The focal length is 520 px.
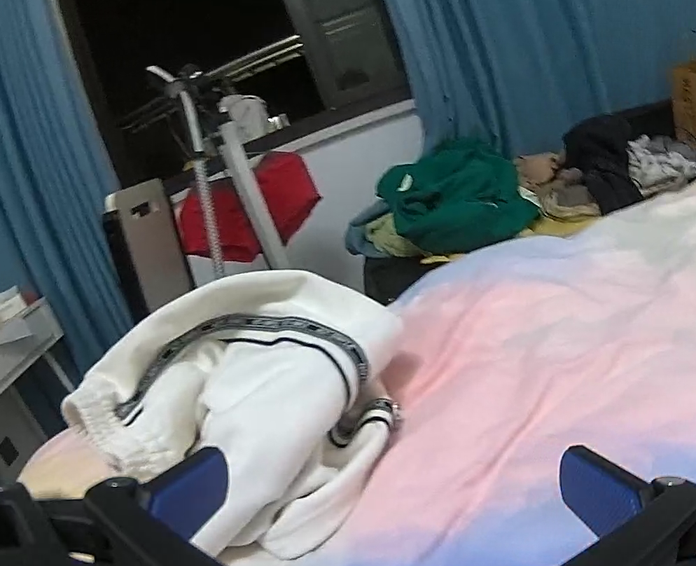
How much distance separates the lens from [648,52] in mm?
1665

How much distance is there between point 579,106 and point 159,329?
178.2cm

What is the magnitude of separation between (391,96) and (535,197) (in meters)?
0.694

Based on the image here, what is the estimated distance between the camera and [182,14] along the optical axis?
1.928 m

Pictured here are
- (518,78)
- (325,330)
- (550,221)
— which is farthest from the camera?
(518,78)

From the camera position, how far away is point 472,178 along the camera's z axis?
1.450 meters

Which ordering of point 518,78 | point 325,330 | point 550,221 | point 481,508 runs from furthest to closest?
point 518,78, point 550,221, point 325,330, point 481,508

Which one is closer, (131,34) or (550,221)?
(550,221)

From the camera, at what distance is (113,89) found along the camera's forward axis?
6.672 feet

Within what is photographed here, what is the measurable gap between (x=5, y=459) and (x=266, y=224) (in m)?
1.589

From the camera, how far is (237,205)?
57.11 inches

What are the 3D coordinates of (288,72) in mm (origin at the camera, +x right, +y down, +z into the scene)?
(-255, -858, 2004)

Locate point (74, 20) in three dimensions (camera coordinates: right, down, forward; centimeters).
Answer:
(-123.9, -119.2, 189.4)

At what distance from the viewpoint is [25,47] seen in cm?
168.0

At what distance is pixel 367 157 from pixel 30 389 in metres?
1.768

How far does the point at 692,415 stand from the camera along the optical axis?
0.295 metres

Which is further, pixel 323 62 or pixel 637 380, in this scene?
pixel 323 62

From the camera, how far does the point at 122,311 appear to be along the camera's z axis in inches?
76.45

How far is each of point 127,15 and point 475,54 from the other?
1.470m

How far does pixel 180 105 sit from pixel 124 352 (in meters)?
0.958

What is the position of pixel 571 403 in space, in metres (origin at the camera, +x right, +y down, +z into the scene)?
(0.171, 0.091, 0.367)

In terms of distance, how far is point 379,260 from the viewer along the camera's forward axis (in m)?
1.602
